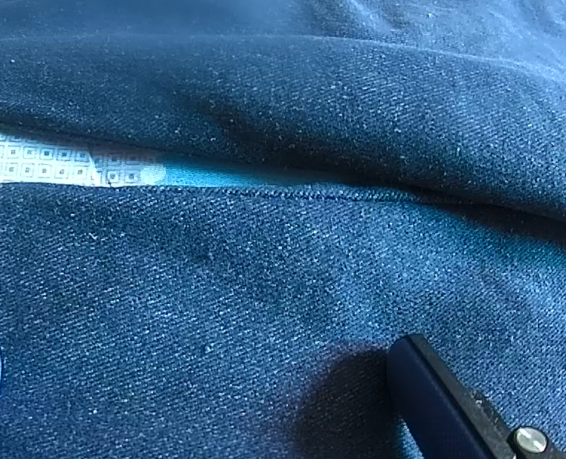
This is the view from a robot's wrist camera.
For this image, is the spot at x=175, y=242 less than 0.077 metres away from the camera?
No.
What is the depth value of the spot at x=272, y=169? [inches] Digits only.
5.8
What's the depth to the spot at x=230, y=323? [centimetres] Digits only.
11.6
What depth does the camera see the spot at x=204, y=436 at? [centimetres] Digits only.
10.2
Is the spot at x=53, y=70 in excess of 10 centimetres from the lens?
Yes.
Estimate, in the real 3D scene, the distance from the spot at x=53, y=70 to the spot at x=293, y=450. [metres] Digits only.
0.148
